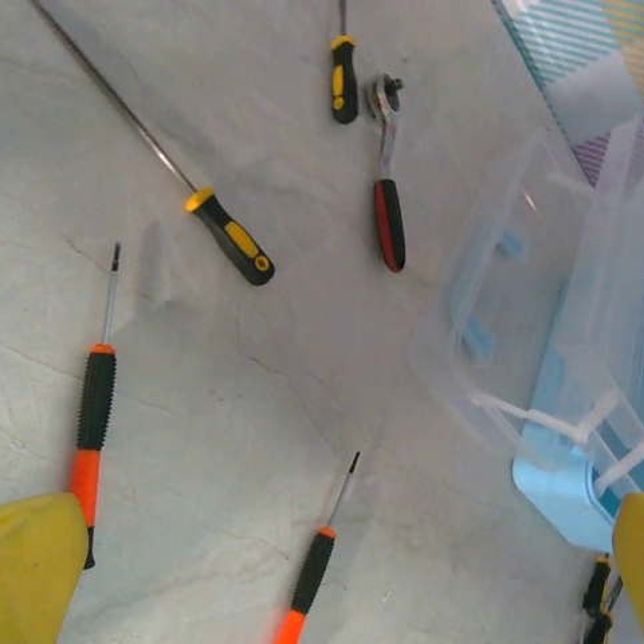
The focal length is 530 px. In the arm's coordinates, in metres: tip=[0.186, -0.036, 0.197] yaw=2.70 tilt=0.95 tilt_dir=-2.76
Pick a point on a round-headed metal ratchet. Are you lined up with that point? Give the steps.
Round-headed metal ratchet: pixel (381, 93)
Where the gripper would land if lowered straight down: (51, 467)
Error right in the image ≈ 0.187 m
Error up in the image ≈ 0.251 m
Image right, in the arm's axes = (cos(yaw), sin(yaw)) = (cos(2.70), sin(2.70)) = (-0.904, 0.427)
Image up, in the arm's axes = (-sin(yaw), cos(yaw)) = (-0.427, -0.904)
Move = error right * image right + error up * image up = 0.187 * (-0.904, 0.427) + 0.251 * (-0.427, -0.904) = (-0.276, -0.147) m
Goal = tip + move = (0.186, -0.036) + (-0.276, -0.147) = (-0.090, -0.183) m
Length of the move = sqrt((-0.276)^2 + (-0.147)^2) = 0.313 m
Lined up (within 0.02 m)? 0.313 >= 0.02, so no
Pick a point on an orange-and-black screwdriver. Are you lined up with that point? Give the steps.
Orange-and-black screwdriver: pixel (318, 556)
Where the gripper would land if lowered straight down: (51, 467)
Error right in the image ≈ 0.140 m
Error up in the image ≈ -0.057 m
Image right, in the arm's axes = (cos(yaw), sin(yaw)) = (cos(2.70), sin(2.70)) = (-0.904, 0.427)
Image up, in the arm's axes = (-sin(yaw), cos(yaw)) = (-0.427, -0.904)
Move = error right * image right + error up * image up = 0.140 * (-0.904, 0.427) + (-0.057) * (-0.427, -0.904) = (-0.102, 0.111) m
Goal = tip + move = (0.186, -0.036) + (-0.102, 0.111) = (0.084, 0.075) m
Length of the move = sqrt((-0.102)^2 + 0.111^2) = 0.151 m
Lined up (within 0.02 m)? 0.151 >= 0.02, so no
